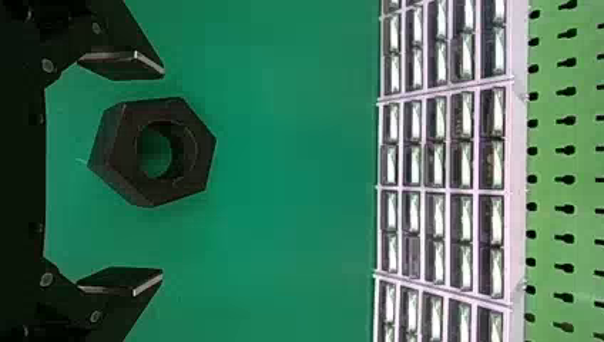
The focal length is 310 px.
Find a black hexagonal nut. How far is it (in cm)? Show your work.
Pixel: (167, 116)
Edge pixels: (140, 206), (164, 99)
Span in the image = √((164 - 140)² + (206 - 99)²) = 110 px
True span ≈ 9.1 cm
Distance from the camera = focal length × true span / span in the image = 310 × 9.1 / 110 = 25.6 cm
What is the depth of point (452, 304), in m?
0.487
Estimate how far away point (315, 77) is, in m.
0.480
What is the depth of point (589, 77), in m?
0.498
